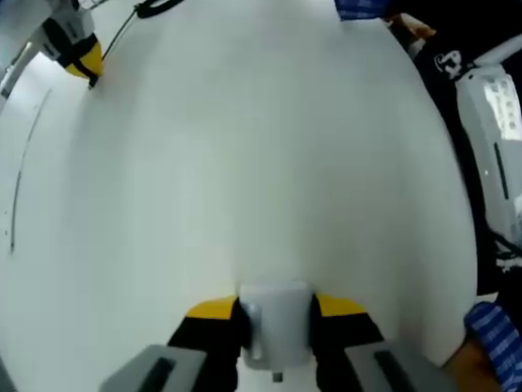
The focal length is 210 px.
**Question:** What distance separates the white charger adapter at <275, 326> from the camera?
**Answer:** About 85mm.

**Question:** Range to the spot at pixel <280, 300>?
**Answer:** About 89mm.

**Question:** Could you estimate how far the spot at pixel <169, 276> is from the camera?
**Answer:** About 129mm.

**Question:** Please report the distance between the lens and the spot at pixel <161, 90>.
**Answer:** About 168mm.

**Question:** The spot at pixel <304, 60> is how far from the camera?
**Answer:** About 168mm.

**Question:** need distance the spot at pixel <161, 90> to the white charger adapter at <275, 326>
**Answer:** About 206mm.

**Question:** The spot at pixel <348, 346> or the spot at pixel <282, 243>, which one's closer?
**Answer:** The spot at pixel <348, 346>.

